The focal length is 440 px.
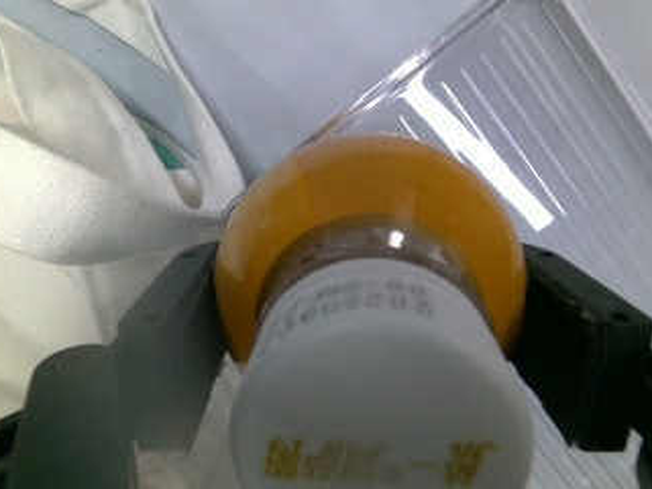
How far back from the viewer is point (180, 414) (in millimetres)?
74

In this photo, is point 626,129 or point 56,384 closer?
point 56,384

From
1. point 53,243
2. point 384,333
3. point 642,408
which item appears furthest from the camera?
point 53,243

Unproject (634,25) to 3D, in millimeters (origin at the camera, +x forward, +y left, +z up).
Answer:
(183, -128, 91)

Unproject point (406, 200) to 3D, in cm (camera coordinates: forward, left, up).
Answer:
(8.0, -1.4, 0.8)

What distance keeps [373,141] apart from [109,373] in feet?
0.195

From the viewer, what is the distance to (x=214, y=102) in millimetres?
203

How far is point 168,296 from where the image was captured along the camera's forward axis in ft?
0.272

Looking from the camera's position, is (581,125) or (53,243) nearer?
(53,243)

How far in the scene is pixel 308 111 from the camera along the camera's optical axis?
201 millimetres

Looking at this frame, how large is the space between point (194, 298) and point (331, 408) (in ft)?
0.134

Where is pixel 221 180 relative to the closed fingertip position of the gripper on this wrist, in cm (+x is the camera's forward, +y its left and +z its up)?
(5.7, 4.8, 3.1)

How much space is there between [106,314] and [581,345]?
129 mm

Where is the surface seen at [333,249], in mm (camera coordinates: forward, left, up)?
(74, -1, -1)

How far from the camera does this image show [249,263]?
82 mm

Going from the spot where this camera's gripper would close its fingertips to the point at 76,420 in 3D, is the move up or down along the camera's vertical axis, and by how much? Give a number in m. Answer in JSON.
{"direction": "down", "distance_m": 0.016}

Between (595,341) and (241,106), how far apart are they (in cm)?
17.3

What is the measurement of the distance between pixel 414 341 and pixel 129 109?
0.200 meters

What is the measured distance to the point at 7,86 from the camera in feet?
0.472

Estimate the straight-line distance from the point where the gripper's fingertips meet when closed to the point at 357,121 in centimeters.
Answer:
10.7

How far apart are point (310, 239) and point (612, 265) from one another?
0.620 feet

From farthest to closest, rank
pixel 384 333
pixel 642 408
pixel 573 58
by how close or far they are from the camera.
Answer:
pixel 573 58, pixel 642 408, pixel 384 333

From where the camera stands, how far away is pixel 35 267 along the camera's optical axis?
22.6 cm

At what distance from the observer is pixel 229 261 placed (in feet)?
0.280

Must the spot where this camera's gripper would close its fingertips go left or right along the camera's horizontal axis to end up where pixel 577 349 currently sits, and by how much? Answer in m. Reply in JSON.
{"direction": "right", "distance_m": 0.037}

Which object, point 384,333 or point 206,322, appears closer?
point 384,333

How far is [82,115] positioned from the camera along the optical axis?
14.2 cm
